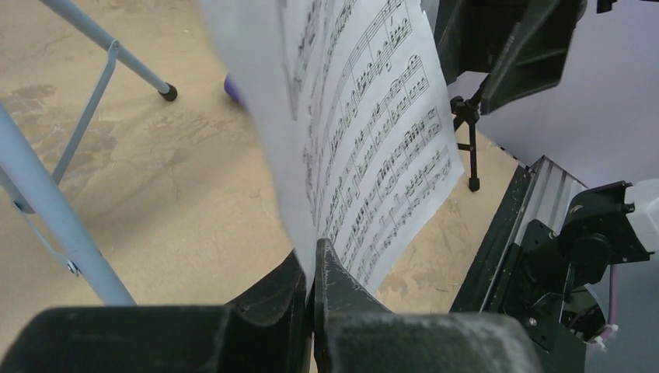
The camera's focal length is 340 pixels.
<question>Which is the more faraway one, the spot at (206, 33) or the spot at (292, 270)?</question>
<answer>spot at (206, 33)</answer>
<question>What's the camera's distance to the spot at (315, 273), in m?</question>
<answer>0.100</answer>
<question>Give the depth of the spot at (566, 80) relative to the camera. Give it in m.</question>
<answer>0.562</answer>
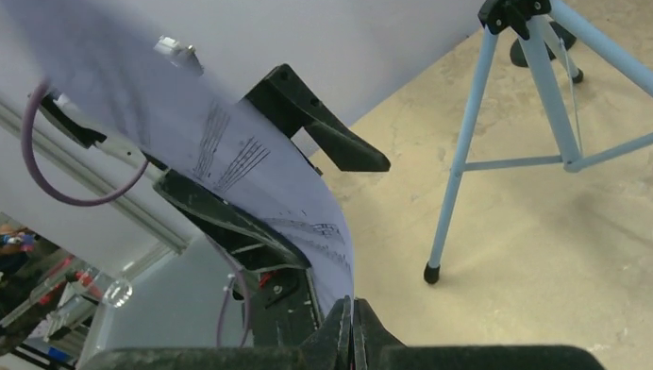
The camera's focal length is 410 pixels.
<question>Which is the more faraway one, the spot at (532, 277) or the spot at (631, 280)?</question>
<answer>spot at (532, 277)</answer>
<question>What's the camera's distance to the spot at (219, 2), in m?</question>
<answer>0.796</answer>
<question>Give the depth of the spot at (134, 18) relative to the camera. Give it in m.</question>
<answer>0.786</answer>
